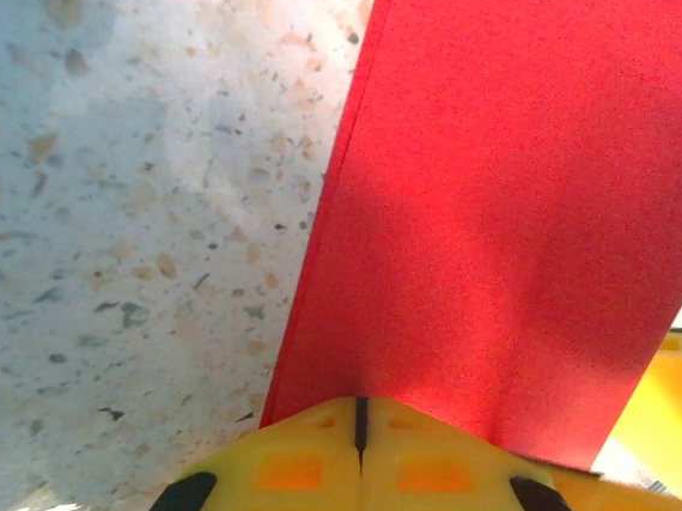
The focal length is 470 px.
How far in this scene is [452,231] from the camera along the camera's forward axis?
79 mm

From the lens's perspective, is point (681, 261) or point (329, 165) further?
point (681, 261)

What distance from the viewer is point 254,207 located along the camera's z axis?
0.061m

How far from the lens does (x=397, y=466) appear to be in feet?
0.211

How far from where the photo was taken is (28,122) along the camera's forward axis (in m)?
0.044

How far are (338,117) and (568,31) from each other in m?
0.040

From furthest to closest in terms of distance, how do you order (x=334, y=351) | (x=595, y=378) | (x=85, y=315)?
(x=595, y=378) > (x=334, y=351) > (x=85, y=315)

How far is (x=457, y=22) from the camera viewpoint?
63 millimetres

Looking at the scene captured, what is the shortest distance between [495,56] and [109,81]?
0.172ft

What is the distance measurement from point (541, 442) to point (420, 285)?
5.7 centimetres

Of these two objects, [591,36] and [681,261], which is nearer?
[591,36]

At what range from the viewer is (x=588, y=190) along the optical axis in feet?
0.279

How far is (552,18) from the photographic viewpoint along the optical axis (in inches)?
2.69

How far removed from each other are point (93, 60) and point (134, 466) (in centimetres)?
5.5

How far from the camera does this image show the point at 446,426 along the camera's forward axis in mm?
76

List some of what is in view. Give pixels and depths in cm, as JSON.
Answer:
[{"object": "red paper", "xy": [511, 206], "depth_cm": 8.2}]

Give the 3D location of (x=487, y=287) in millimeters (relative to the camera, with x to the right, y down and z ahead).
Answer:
(28, 6, 87)

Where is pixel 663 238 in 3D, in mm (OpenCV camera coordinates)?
(67, -3, 93)
